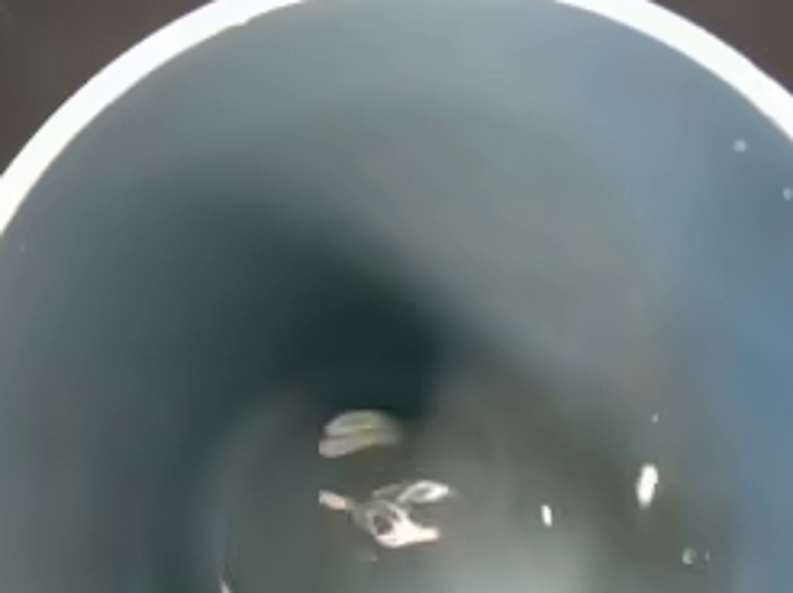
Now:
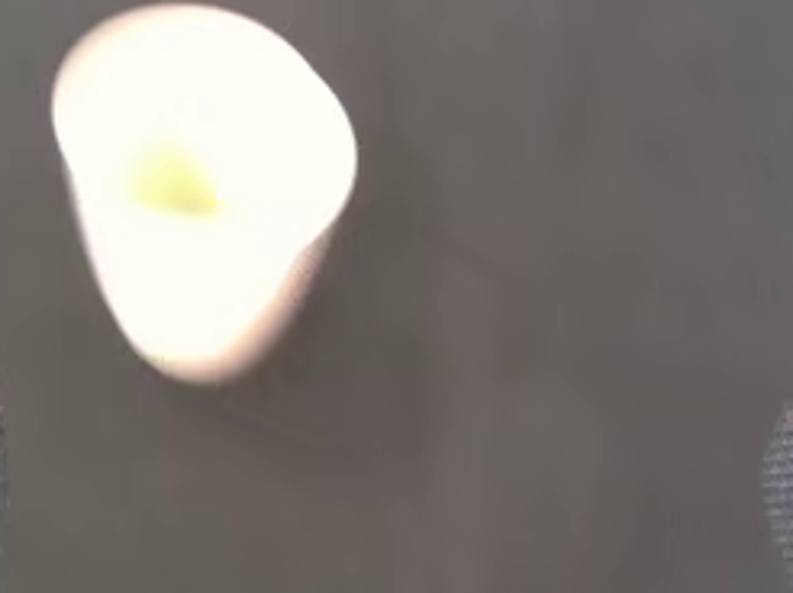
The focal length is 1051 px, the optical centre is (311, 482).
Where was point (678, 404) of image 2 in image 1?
out of view
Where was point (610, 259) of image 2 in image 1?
out of view
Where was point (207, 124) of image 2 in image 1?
out of view
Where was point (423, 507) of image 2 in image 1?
out of view
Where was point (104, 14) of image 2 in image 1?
out of view
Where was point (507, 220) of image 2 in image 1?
out of view
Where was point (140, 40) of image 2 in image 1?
out of view
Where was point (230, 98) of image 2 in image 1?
out of view
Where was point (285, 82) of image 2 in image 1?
out of view
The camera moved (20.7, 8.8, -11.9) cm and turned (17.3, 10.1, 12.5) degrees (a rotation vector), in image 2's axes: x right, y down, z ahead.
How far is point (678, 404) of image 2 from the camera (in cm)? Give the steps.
In image 1: out of view, so can't triangulate
Depth by eye: about 41.3 cm
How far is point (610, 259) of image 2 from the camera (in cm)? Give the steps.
In image 1: out of view, so can't triangulate
Depth by eye: about 43.5 cm
